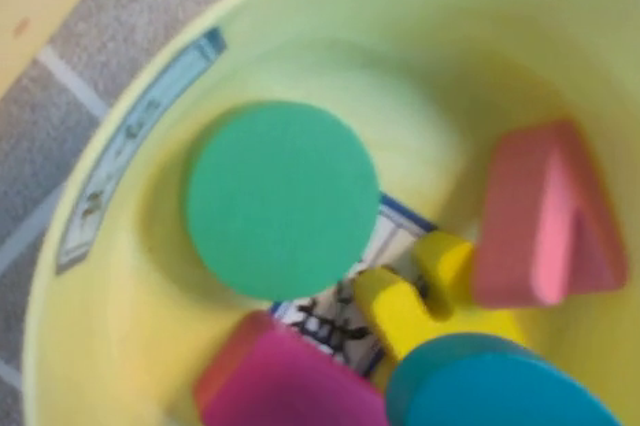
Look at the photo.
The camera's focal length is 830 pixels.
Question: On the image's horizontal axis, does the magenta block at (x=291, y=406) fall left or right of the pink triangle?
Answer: left

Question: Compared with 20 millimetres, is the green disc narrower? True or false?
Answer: false

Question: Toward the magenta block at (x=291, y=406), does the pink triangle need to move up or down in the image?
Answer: down

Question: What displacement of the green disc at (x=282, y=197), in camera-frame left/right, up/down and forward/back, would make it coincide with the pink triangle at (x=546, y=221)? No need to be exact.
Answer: right by 44 millimetres, down by 4 millimetres and forward by 0 millimetres

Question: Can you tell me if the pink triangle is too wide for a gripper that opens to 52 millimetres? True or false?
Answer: false

